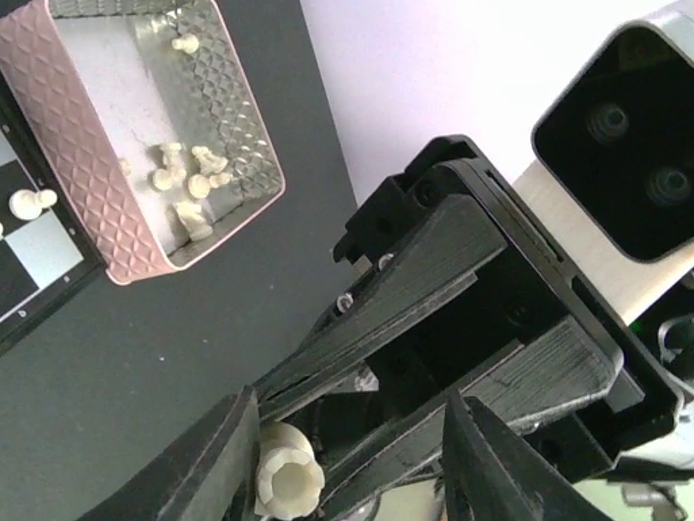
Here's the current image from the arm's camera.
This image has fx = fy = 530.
**Estimate, in the real 3D scene, the distance from pixel 598,272 to pixel 564,199.
(A) 6.9 centimeters
(B) 4.8 centimeters
(C) 2.3 centimeters
(D) 3.4 centimeters**
(C) 2.3 centimeters

**Estimate, in the real 3D scene, the distance from pixel 614,131 to pixel 157,125.
(A) 16.7 centimeters
(B) 35.6 centimeters**
(B) 35.6 centimeters

**Estimate, in the real 3D scene, the distance from pixel 691,360 to pixel 559,458.
(A) 4.3 centimeters
(B) 7.4 centimeters
(C) 2.5 centimeters
(D) 12.7 centimeters**
(D) 12.7 centimeters

**I want the one farther from the camera, pixel 691,360 or pixel 564,199.
(A) pixel 564,199
(B) pixel 691,360**
(B) pixel 691,360

